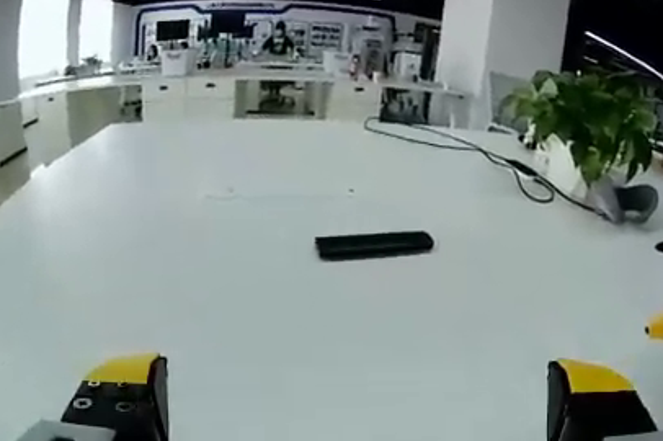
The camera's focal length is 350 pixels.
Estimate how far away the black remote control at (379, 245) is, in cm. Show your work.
True span ≈ 15.2 cm
Endpoints: (315, 250), (433, 242)
Span in the image = √((433 − 315)² + (250 − 242)²) = 118 px
Depth = focal length × true span ÷ span in the image = 350 × 15.2 ÷ 118 = 45.1 cm
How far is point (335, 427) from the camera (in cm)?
20.3
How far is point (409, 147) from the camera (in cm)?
89.1
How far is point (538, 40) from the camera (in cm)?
276.2
